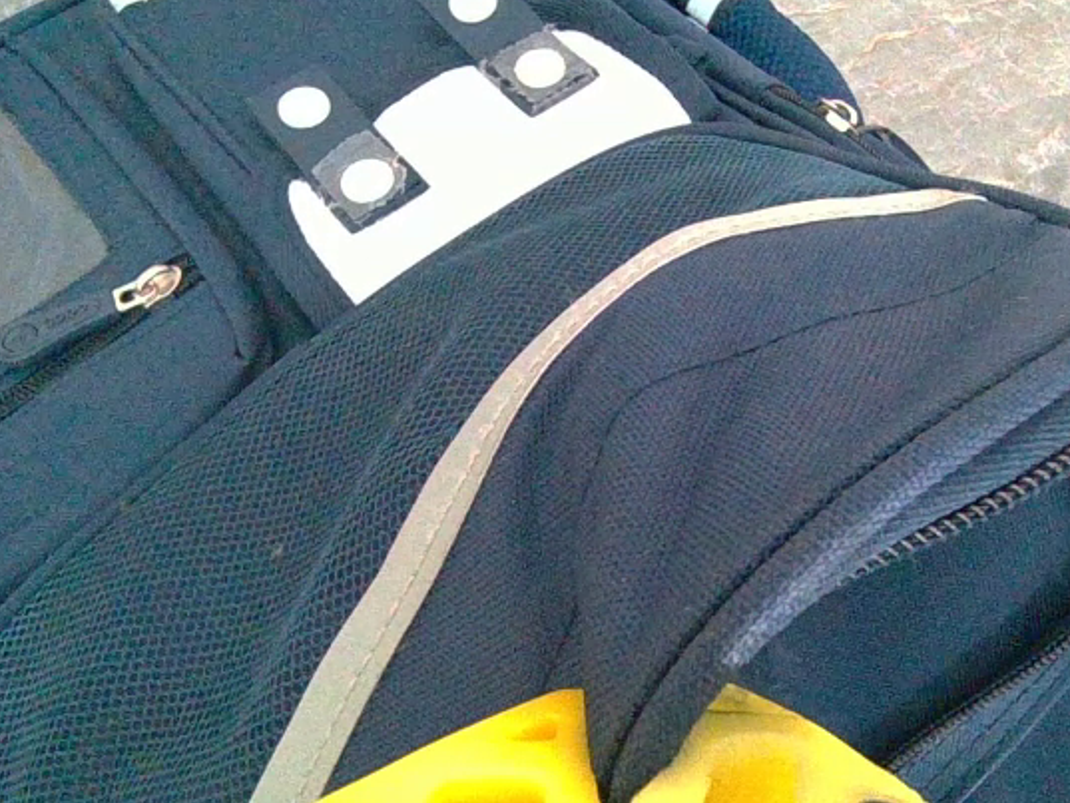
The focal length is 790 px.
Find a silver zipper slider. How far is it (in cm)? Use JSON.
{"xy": [158, 283], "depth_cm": 21.1}
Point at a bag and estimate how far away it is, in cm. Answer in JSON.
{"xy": [447, 136], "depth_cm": 22.1}
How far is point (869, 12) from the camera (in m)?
0.361
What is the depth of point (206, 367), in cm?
20.2
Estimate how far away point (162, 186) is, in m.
0.224
